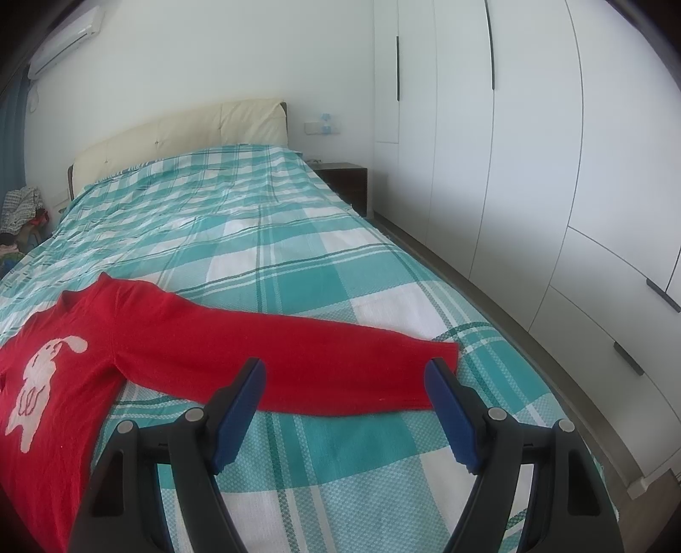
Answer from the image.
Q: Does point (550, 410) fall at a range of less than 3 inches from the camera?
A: nope
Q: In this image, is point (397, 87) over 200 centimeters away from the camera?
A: nope
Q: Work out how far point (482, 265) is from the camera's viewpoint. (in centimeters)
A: approximately 100.6 centimeters
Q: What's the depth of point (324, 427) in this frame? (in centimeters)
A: approximately 17.4 centimeters
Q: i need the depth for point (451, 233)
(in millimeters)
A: approximately 1179 millimeters
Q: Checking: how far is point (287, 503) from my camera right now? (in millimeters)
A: approximately 125 millimeters
